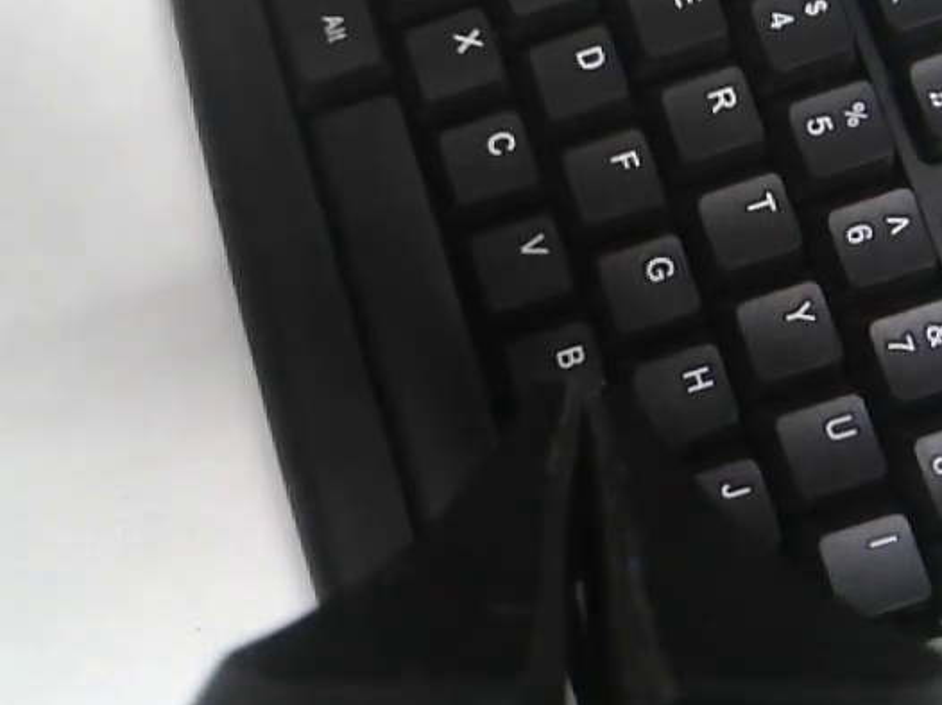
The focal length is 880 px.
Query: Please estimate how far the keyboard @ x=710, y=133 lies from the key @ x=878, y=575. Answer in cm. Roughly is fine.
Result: About 7 centimeters
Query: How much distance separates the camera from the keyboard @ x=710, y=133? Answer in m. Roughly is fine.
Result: About 0.15 meters
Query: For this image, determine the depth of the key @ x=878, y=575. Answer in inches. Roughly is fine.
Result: About 5 inches
